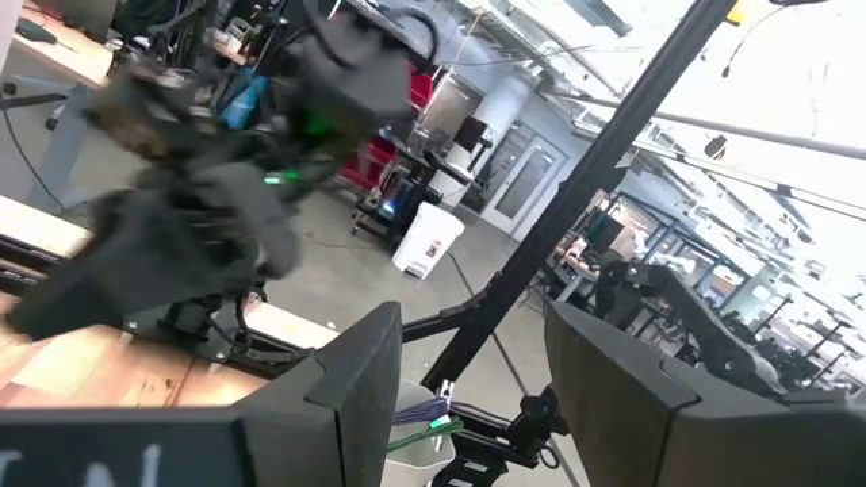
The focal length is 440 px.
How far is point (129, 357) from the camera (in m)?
0.511
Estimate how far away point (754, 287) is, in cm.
446.2
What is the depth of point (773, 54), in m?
3.065
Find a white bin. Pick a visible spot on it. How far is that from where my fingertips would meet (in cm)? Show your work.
Where the fingertips would meet: at (477, 324), depth ≈ 11.0 cm
White bin: at (437, 227), depth ≈ 369.1 cm
Ahead = object depth − fingertip depth = 369.1 − 11.0 = 358.1 cm
Right of the fingertips ≈ -0.1 cm
Down from the fingertips ≈ -18.2 cm
Distance = √(ahead² + right² + down²) = √(358.1² + (-0.1)² + (-18.2)²) = 358.6 cm
